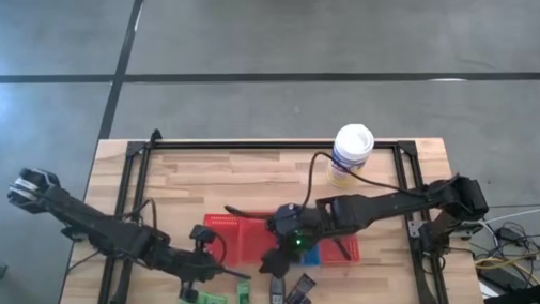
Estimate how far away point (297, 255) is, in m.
0.758
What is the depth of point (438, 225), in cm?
83.3
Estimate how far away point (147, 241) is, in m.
0.725
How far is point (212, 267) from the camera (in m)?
0.771
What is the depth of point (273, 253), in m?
0.712
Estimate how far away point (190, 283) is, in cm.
81.9
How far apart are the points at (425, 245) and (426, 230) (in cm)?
4.5
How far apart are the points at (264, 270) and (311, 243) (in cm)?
13.5
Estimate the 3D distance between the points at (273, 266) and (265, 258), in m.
0.022
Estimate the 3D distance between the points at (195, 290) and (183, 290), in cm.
3.7
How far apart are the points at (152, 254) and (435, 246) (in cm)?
70.6
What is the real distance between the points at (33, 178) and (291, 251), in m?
0.569
